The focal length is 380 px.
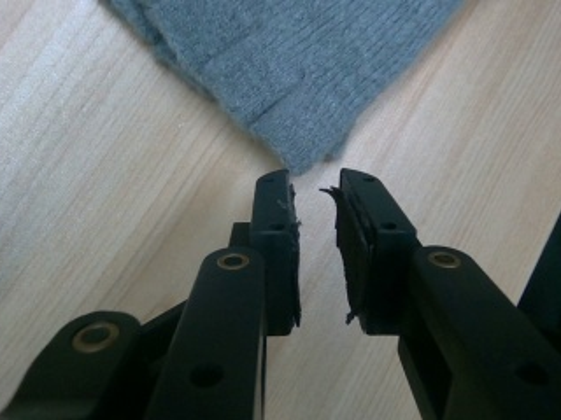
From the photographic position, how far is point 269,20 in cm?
13.0

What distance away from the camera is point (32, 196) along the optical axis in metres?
0.12

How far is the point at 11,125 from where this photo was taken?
114 mm

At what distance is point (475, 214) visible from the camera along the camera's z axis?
0.15 m

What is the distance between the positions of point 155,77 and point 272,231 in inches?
2.95

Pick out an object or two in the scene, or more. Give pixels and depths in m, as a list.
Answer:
- grey-and-pink glove (304, 60): 0.133 m

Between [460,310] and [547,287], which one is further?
[547,287]

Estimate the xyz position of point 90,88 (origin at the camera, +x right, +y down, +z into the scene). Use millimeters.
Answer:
(-60, -38, 119)

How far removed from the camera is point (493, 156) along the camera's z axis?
15.4 cm

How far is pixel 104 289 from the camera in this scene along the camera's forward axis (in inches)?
4.67

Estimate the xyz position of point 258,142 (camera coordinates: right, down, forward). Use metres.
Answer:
(-0.007, -0.023, 0.131)

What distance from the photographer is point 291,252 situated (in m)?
0.08

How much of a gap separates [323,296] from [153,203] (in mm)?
66

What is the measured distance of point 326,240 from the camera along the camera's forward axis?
0.14 meters

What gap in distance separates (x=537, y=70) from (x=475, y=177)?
0.06m

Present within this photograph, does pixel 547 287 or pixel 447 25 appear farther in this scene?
pixel 547 287

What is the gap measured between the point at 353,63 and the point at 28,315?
135 mm
